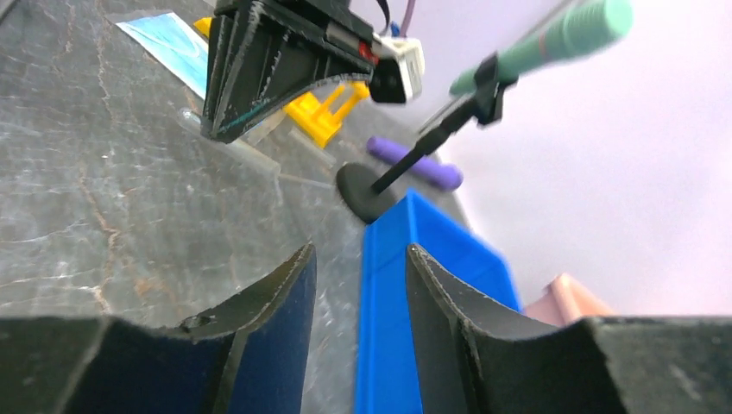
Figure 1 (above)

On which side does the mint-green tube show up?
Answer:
right
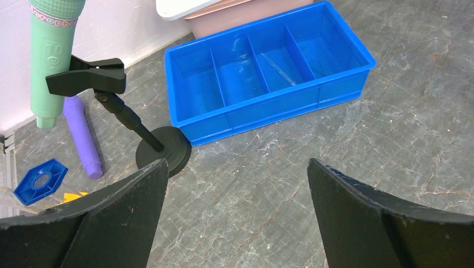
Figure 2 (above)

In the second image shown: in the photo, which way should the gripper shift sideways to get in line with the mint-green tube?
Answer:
left
